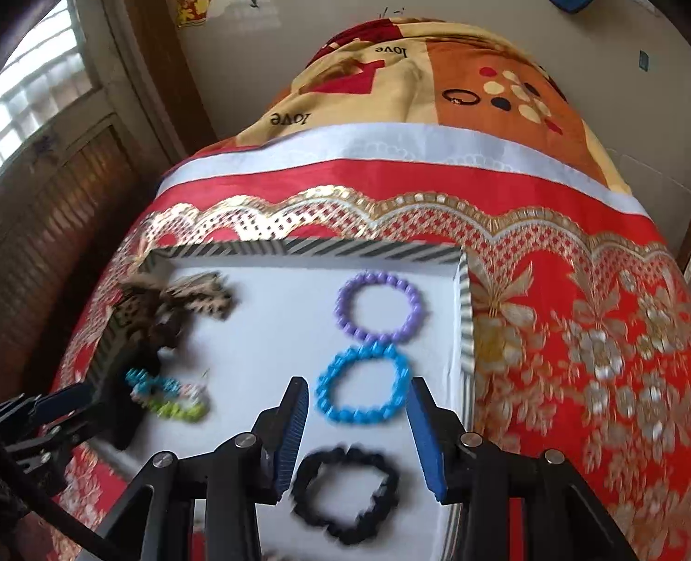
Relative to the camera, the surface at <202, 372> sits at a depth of 20.7cm.
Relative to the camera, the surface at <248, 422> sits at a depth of 17.6cm.
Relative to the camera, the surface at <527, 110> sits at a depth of 26.1cm.
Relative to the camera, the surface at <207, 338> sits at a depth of 22.8cm.
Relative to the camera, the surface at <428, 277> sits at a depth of 22.7cm.
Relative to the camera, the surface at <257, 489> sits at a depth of 5.6cm.
